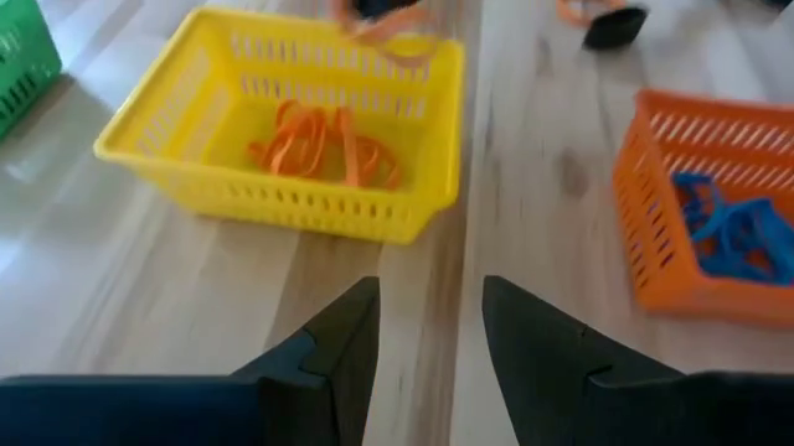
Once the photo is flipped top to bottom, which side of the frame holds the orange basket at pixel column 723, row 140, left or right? Right.
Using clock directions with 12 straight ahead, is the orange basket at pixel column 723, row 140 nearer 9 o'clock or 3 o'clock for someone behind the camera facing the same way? 3 o'clock.
